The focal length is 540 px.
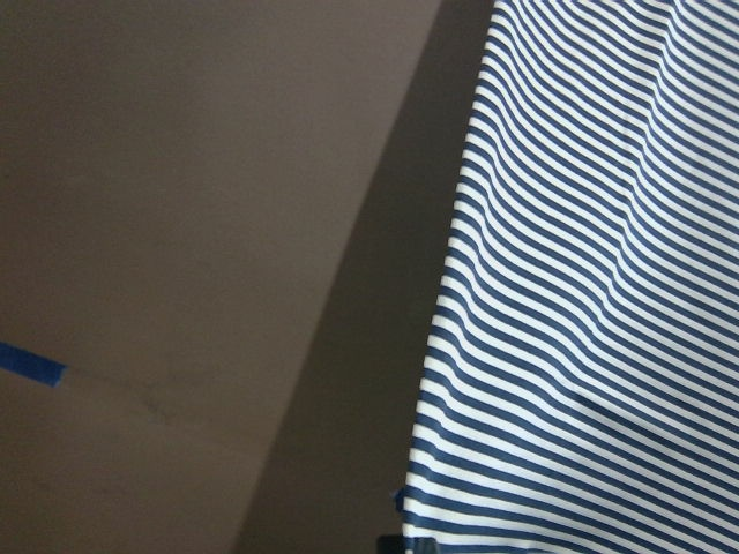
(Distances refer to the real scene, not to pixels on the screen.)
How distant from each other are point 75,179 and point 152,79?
0.172 ft

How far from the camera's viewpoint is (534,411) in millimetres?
202

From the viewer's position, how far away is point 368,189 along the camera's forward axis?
8.97 inches

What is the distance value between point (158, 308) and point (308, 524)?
0.356ft

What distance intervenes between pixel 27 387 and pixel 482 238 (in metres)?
0.190

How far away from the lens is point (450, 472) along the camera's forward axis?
18.3 centimetres

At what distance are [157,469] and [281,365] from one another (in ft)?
0.214

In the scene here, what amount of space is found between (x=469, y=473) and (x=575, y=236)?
0.334 feet

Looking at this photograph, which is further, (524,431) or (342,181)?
(342,181)

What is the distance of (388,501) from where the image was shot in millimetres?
223

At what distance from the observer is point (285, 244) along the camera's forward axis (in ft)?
0.739

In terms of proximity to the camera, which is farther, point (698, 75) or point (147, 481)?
point (698, 75)

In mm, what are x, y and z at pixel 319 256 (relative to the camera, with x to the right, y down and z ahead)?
(-21, -10, 226)

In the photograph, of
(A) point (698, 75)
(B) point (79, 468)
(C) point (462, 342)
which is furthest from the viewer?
(A) point (698, 75)

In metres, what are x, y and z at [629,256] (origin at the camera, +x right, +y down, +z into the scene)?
(0.109, -0.010, 0.226)

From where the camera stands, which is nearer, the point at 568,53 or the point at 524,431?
the point at 524,431

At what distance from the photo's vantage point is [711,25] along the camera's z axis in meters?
0.242

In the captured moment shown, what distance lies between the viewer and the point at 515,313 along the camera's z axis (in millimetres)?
202

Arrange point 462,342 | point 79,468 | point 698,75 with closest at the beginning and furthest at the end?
point 462,342
point 79,468
point 698,75

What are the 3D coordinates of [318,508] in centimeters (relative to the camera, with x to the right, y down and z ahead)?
(-2.1, 9.4, 22.2)

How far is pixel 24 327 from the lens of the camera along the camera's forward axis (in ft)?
0.713

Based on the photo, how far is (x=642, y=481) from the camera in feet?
0.693

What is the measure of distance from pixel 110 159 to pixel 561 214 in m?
0.186
